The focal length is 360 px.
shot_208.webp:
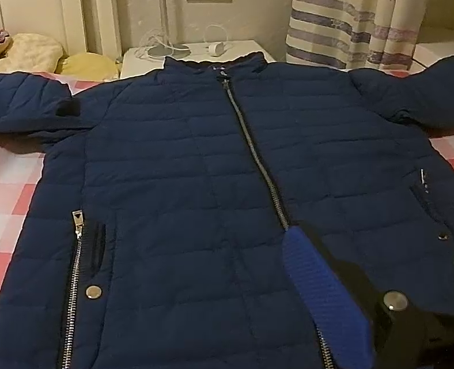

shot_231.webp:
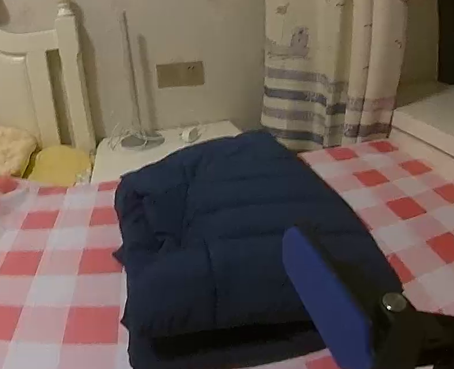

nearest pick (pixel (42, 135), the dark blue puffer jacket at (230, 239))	the dark blue puffer jacket at (230, 239)
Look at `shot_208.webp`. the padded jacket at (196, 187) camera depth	37.3cm
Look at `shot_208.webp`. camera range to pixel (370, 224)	33.7cm
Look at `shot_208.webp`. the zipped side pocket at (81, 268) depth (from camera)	28.5cm
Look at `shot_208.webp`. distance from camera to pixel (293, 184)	38.4cm
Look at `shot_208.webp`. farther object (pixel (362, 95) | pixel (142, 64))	pixel (142, 64)
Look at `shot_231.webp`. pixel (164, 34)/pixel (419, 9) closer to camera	pixel (419, 9)
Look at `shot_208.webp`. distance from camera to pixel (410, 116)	48.6cm
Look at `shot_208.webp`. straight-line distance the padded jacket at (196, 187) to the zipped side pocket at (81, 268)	14.5cm
